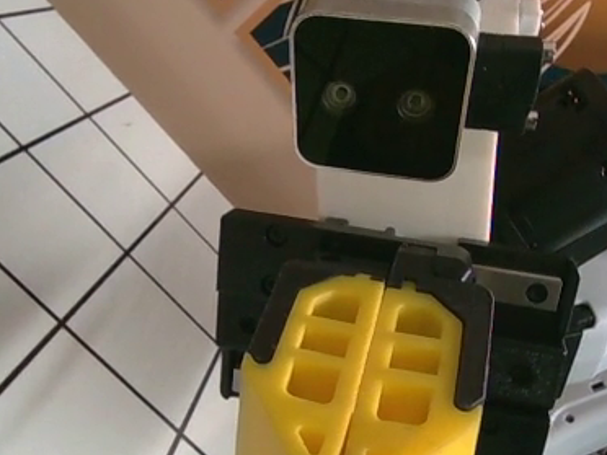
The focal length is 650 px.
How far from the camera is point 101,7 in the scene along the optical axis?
0.64 meters

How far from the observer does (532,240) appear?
239mm

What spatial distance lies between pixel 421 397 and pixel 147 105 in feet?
1.88

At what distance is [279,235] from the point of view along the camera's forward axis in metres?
0.18

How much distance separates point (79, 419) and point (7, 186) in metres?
0.16

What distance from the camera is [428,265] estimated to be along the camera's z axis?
163 mm

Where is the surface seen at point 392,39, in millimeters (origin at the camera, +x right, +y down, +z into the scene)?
(20, -42, 147)

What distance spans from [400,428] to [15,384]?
272mm

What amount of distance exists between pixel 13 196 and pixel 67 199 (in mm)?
45

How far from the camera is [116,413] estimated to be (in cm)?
37.3

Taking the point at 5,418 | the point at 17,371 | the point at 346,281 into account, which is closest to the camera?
the point at 346,281

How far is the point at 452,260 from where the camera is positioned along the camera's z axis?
164 mm

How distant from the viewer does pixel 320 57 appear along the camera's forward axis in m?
0.15

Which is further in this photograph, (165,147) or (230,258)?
(165,147)

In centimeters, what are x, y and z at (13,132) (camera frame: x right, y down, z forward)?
(-20.0, -6.5, 45.5)

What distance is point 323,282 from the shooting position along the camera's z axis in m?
0.15

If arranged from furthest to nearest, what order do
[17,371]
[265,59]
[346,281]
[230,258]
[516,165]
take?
[265,59] → [17,371] → [516,165] → [230,258] → [346,281]

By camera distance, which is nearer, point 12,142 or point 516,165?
point 516,165

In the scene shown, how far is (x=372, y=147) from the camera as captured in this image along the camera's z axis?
16.6cm

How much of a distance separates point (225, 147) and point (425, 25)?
0.55m

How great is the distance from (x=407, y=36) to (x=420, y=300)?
0.06 metres

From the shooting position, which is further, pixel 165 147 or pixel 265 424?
pixel 165 147

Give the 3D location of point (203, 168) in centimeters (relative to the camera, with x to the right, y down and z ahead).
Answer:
(-10.5, -6.1, 69.1)
